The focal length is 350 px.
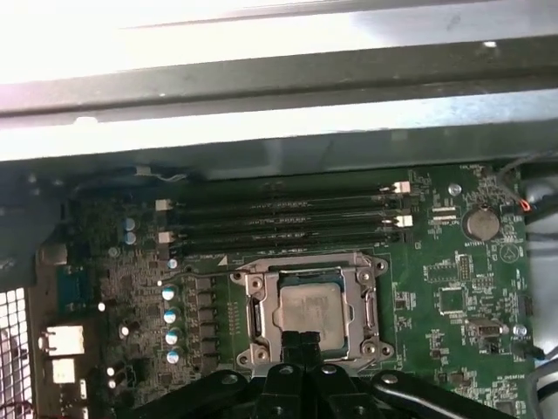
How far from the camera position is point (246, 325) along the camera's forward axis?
0.228 m

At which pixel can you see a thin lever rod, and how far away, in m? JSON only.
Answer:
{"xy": [180, 277], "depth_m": 0.230}

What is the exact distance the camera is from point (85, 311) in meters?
0.223

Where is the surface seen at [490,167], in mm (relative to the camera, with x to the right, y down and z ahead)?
(140, -30, 224)

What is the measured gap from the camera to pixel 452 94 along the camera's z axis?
78 millimetres

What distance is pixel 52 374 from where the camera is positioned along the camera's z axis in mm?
203

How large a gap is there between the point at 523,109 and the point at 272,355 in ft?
0.622

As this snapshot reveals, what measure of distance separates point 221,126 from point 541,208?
9.71 inches

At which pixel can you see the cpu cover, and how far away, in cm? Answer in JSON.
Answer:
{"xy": [262, 307], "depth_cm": 22.1}

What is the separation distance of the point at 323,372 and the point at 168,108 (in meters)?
0.093

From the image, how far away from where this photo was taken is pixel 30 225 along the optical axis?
0.544ft

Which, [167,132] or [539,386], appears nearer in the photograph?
[167,132]

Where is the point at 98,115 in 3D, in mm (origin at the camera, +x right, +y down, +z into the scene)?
(-42, -23, 81)

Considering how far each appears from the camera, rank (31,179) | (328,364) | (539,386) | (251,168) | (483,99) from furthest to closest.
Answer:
(539,386) > (251,168) > (31,179) > (328,364) > (483,99)

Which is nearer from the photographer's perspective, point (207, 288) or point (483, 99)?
point (483, 99)

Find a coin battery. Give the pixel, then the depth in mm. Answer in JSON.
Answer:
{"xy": [479, 223], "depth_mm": 219}

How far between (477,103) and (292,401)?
3.46 inches

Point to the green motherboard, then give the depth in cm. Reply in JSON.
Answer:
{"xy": [453, 289], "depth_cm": 22.5}

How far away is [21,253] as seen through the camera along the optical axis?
6.69 inches

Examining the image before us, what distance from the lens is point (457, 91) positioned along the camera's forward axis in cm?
7.8

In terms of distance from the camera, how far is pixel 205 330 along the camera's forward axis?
8.74 inches
